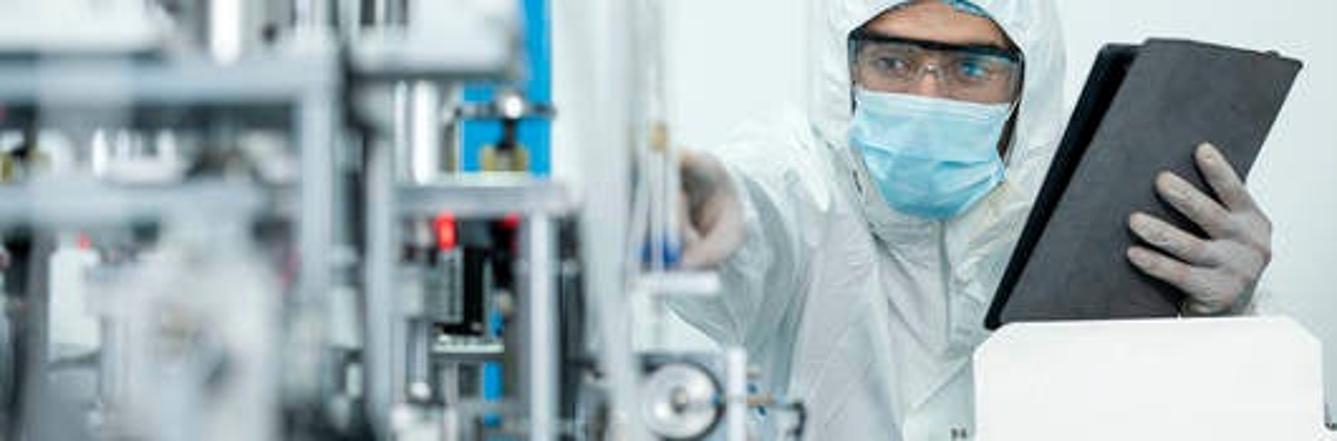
Prompt: The tablet back cover — depth?
Response: 6.7 ft

Prompt: Please identify which of the blue surgical face mask and the point at [369, 205] is nearest the camera.
Response: the point at [369, 205]

Prompt: Say whether the white latex glove located at [1212, 255] is located less than 2.8 ft from the camera that shot this.
Response: no

